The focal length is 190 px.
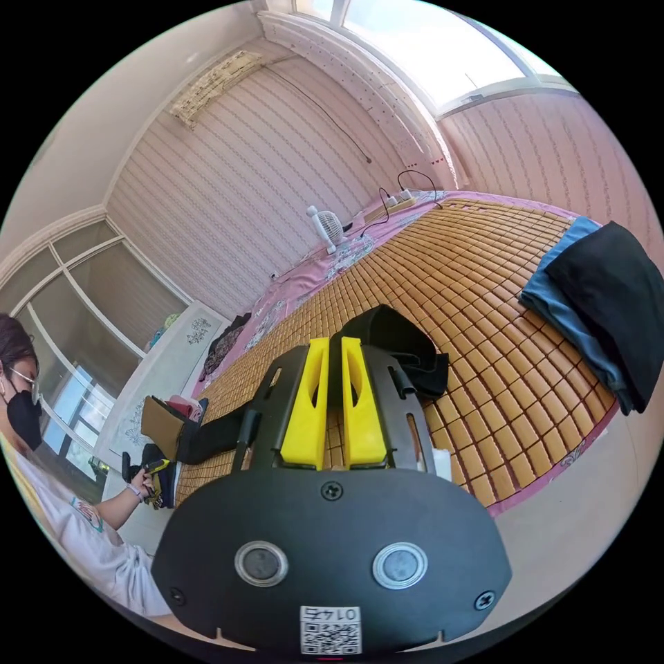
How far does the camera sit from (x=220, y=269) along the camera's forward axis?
1.759 meters

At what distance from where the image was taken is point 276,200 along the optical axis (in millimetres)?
1458

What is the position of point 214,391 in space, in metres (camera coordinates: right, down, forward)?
(-0.694, 0.307, 0.988)

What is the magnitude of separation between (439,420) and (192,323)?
7.157 feet

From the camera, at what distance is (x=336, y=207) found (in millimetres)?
1564

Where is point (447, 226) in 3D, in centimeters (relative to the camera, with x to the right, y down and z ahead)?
(37.5, -36.8, 51.3)

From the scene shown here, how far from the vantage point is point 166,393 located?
45.16 inches

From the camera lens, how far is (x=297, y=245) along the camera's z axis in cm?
174.4

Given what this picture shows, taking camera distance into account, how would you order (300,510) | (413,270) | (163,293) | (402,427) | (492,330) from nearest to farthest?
(300,510) < (402,427) < (492,330) < (413,270) < (163,293)

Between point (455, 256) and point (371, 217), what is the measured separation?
0.978 m

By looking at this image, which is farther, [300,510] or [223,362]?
[223,362]

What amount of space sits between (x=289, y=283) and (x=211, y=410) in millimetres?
965

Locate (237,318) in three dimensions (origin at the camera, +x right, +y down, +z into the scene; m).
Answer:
(-0.914, -0.190, 1.715)

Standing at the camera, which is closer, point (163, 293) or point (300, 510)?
point (300, 510)

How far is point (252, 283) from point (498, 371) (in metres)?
2.115

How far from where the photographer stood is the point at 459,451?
0.605 ft

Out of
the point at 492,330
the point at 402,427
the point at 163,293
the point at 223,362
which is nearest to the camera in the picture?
the point at 402,427

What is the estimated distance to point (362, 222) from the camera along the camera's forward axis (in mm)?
1219

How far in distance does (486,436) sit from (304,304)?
80.3 cm

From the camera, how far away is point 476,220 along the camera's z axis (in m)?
0.425

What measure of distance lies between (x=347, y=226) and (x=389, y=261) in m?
0.907

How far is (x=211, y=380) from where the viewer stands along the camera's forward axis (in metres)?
1.216

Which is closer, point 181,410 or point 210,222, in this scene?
point 181,410
